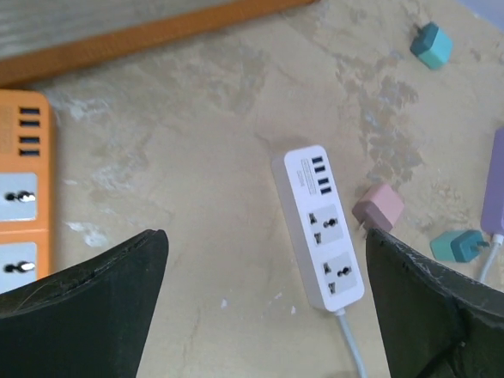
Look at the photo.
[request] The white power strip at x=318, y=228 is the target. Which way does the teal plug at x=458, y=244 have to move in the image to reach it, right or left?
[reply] Left.
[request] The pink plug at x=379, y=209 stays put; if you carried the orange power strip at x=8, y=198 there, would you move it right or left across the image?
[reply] Right.
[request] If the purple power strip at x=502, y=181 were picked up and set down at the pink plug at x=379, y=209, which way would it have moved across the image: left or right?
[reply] Left.
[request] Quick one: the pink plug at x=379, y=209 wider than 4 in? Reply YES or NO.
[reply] NO.
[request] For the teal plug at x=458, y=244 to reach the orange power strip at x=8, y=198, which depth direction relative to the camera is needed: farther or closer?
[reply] Closer.
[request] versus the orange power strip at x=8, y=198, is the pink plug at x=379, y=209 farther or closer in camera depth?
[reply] Farther.
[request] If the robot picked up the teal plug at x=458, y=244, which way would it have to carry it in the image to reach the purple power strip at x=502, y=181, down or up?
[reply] Up.
